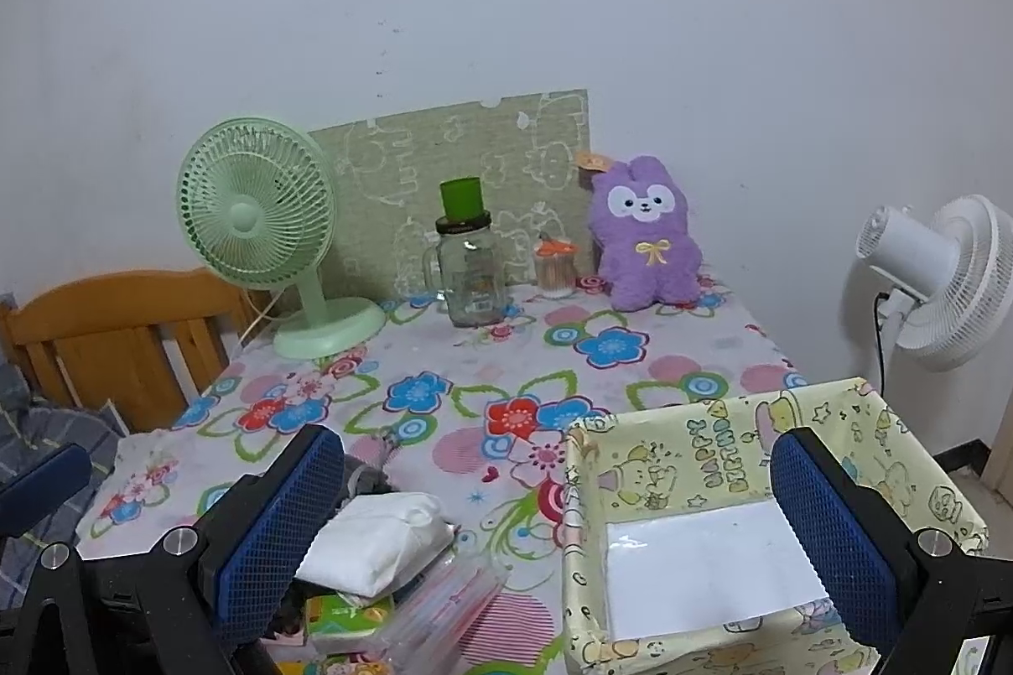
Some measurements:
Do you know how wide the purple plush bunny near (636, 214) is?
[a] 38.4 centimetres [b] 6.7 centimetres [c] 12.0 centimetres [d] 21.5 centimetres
c
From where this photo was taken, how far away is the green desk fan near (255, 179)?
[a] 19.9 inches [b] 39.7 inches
a
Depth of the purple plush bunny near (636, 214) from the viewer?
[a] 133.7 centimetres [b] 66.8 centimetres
b
